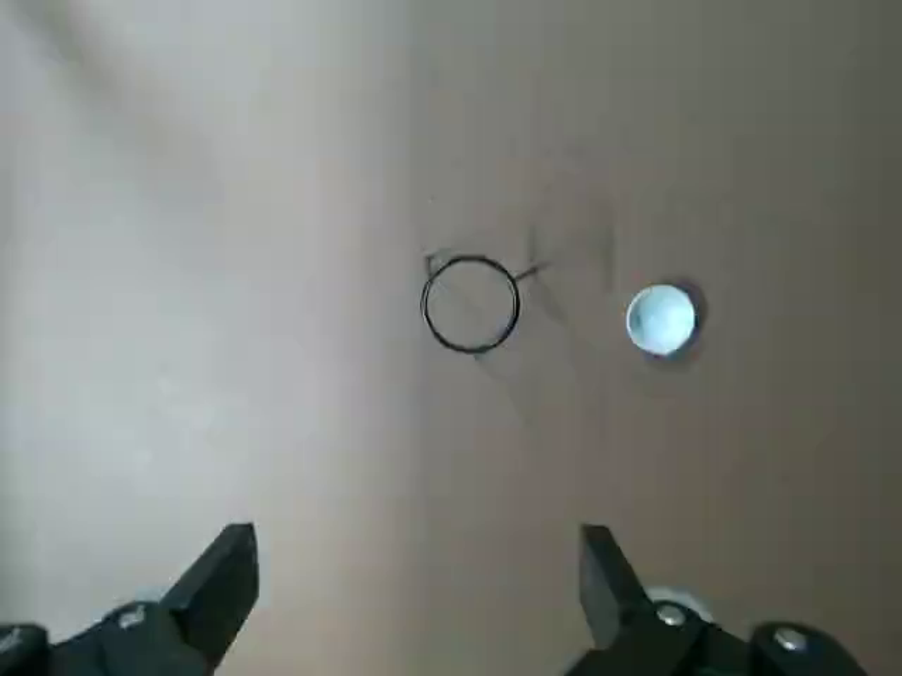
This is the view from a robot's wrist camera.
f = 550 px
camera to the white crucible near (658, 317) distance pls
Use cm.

Around 55.0 centimeters.

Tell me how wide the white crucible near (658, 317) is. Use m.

I'd say 0.067 meters.

